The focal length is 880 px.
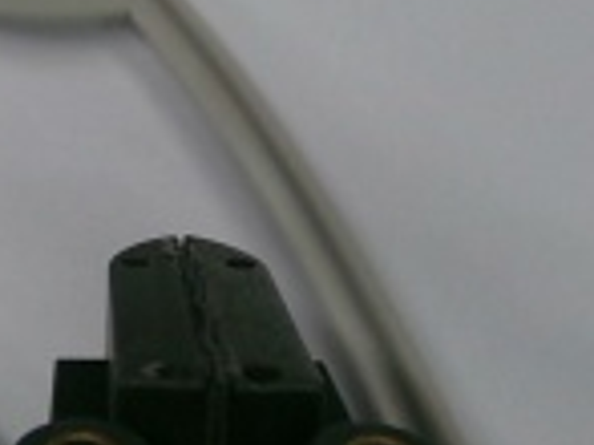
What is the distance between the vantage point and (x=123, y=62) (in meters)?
0.172

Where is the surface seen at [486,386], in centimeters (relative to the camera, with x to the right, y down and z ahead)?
(3.0, 2.7, 15.6)

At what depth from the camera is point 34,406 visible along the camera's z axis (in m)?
0.137

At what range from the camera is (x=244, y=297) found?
0.095 meters

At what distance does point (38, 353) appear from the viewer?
5.65 inches

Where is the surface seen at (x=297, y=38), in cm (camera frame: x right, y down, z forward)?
(-0.1, -3.7, 18.1)

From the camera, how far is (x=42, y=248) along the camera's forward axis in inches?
5.98

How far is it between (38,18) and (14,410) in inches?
3.15

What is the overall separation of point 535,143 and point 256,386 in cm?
11.6

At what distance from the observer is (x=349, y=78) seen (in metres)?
0.179

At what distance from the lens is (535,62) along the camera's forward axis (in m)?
0.188

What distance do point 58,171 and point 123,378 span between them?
0.297 ft

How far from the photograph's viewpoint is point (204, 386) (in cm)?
7.7

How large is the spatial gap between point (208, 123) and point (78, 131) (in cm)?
2.5

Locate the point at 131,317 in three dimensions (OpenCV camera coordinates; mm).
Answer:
(-17, 10, 87)

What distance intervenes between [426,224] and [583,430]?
0.042m

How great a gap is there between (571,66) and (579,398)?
0.067 m

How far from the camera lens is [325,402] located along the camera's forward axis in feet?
0.263
